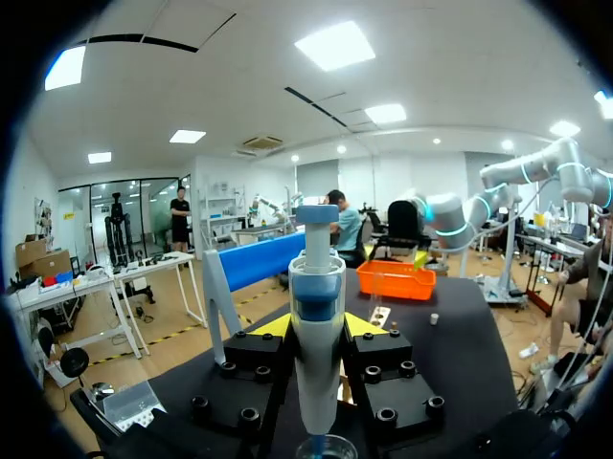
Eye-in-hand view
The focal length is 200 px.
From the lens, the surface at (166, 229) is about 466 cm away.
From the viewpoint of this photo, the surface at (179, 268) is 371 cm away.
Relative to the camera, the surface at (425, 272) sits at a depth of 71 cm.
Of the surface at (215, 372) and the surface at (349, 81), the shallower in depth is the surface at (215, 372).
